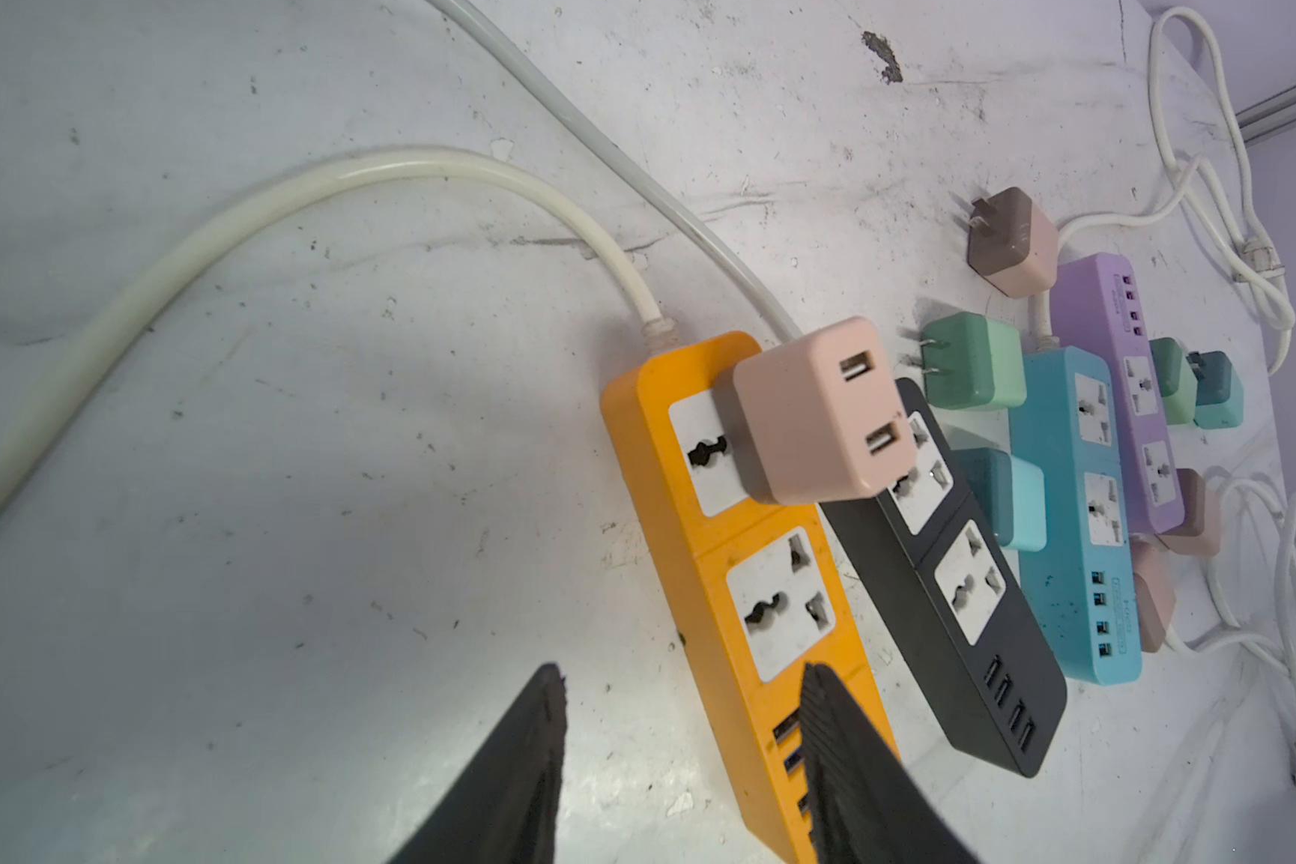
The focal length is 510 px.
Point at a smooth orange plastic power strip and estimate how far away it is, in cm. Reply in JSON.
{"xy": [696, 547], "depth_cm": 14.7}
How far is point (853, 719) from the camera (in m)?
0.077
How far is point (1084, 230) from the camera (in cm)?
36.9
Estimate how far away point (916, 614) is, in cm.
19.7
